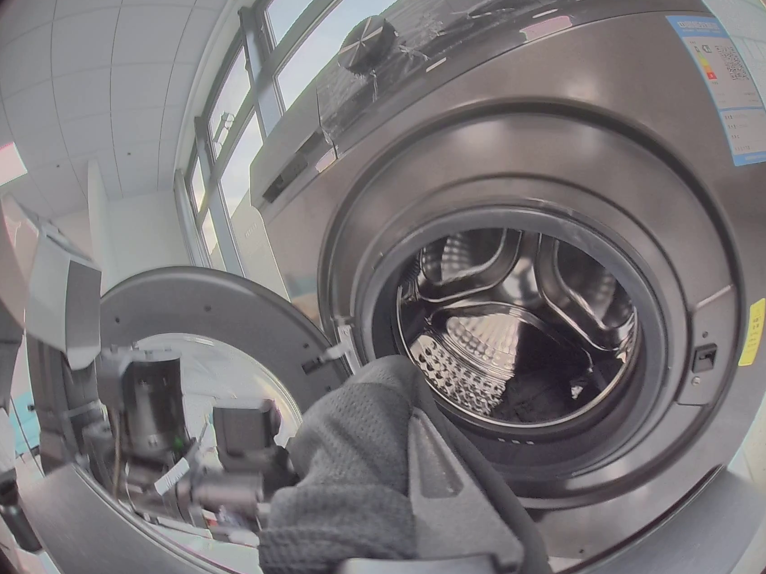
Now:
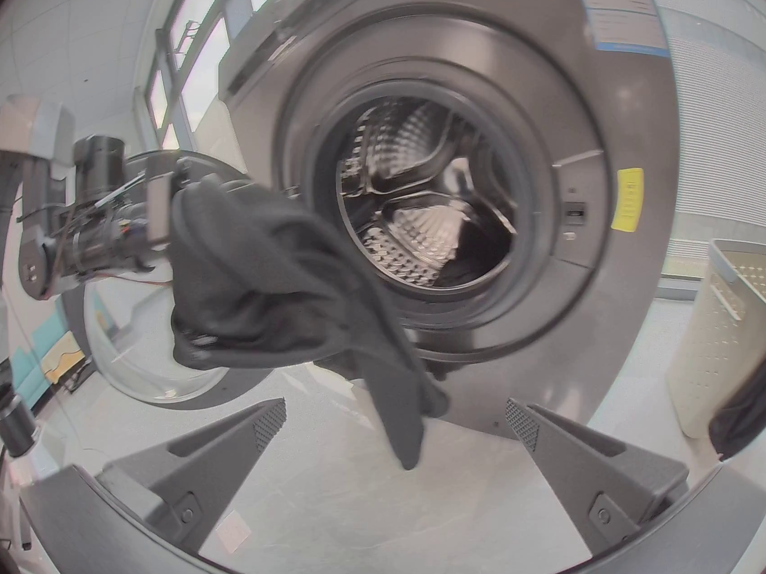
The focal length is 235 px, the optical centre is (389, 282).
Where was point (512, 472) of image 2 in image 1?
out of view
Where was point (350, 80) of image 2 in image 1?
[429, 197]
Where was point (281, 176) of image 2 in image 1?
[329, 298]
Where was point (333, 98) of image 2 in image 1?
[403, 220]
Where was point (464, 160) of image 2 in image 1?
[527, 262]
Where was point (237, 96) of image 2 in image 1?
[275, 204]
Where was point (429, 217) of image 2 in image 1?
[489, 326]
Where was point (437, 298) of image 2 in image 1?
[524, 436]
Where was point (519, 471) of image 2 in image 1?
out of view
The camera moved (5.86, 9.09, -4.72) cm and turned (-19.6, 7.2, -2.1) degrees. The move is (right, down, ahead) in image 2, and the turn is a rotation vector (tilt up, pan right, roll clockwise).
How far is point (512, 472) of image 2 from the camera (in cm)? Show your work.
Match in image 1: out of view, so can't triangulate
Estimated depth ≈ 34.7 cm
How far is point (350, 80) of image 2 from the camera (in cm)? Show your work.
Match in image 1: (429, 197)
Lens distortion: too large to triangulate
Estimated depth ≈ 20.9 cm
